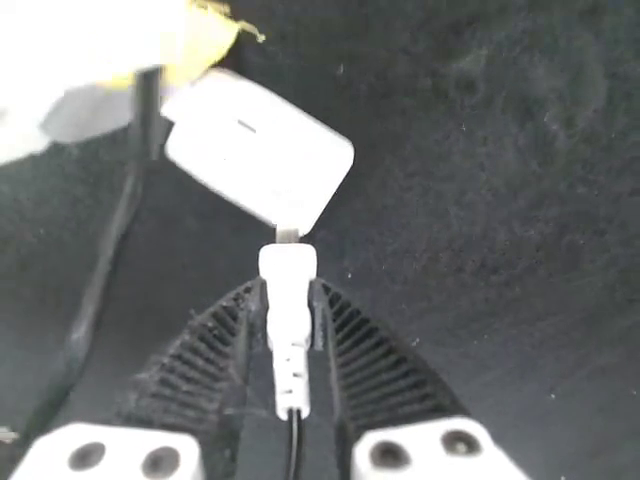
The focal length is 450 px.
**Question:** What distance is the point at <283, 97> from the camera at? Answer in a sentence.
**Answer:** In camera coordinates, the point at <283, 97> has a depth of 139 mm.

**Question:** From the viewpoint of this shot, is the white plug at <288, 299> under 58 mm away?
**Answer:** no

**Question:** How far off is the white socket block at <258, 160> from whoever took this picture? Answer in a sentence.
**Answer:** The white socket block at <258, 160> has a depth from the camera of 131 mm.

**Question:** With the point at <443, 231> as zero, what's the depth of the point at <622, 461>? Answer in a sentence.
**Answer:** The point at <622, 461> sits deeper in the scene than the point at <443, 231>, by 39 mm.

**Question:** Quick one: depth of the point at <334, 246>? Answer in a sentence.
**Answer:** In this image, the depth of the point at <334, 246> is roughly 157 mm.

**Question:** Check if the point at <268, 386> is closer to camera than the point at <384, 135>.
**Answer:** no

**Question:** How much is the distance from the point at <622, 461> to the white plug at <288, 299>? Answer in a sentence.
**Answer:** A string stretched from the point at <622, 461> to the white plug at <288, 299> would measure 175 mm.

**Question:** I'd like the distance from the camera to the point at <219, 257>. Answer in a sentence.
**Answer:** Relative to the camera, the point at <219, 257> sits at a depth of 160 mm.

